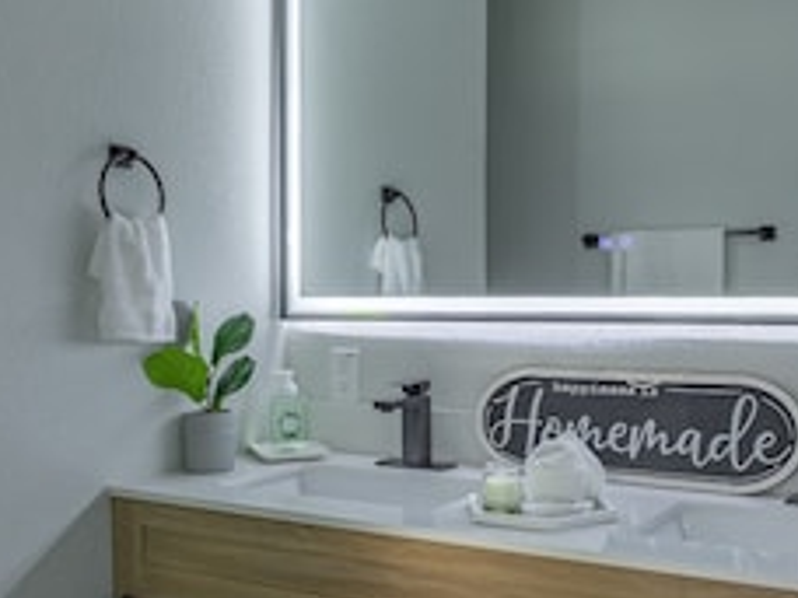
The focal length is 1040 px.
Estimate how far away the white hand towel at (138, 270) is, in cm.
184.3
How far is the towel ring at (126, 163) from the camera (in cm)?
192.0
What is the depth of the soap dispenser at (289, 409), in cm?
217.4
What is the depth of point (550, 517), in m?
1.513
